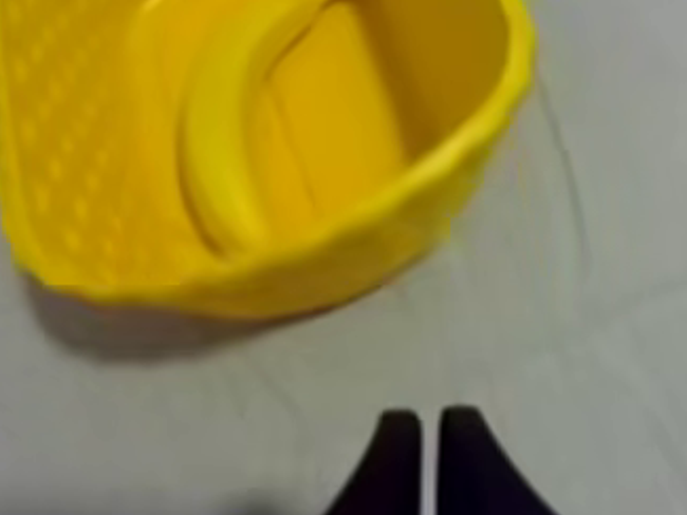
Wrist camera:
From where the picture was taken, the banana at x=223, y=112 is about 37.5 cm away.
The nearer to the camera, of the spot at x=110, y=330 and the yellow basket at x=493, y=83, is the yellow basket at x=493, y=83.
The spot at x=607, y=300 appears at a camera distance of 33.8 cm.
For the spot at x=34, y=191 versus the spot at x=675, y=277, closer to the camera is the spot at x=34, y=191.
Checking the spot at x=620, y=20 against the spot at x=607, y=446, the farther from the camera turns out to be the spot at x=620, y=20.
